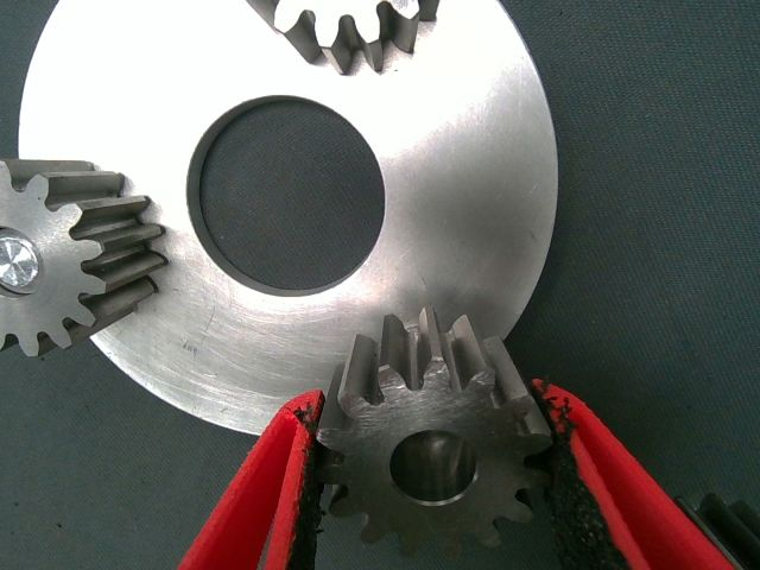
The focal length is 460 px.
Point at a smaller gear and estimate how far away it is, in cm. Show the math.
Location: (432, 462)
Edges: (325, 405), (526, 458)
Apparent span = √((526 − 325)² + (458 − 405)²) = 208 px
Actual span ≈ 3.6 cm
Depth = focal length × actual span ÷ apparent span = 460 × 3.6 ÷ 208 = 8.0 cm
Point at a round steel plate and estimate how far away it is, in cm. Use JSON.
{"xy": [476, 177], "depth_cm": 11.4}
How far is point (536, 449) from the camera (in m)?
0.077
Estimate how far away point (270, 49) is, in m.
0.106
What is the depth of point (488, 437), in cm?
7.7
